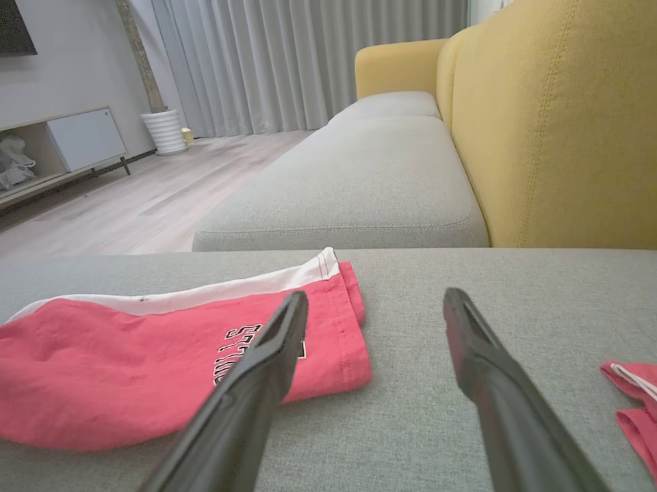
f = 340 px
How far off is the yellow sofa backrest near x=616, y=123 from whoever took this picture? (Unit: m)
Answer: about 0.37 m
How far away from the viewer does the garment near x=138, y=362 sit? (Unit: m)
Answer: about 0.25 m
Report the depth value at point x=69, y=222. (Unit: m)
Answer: about 2.00 m
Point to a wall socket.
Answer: There isn't a wall socket in this view.
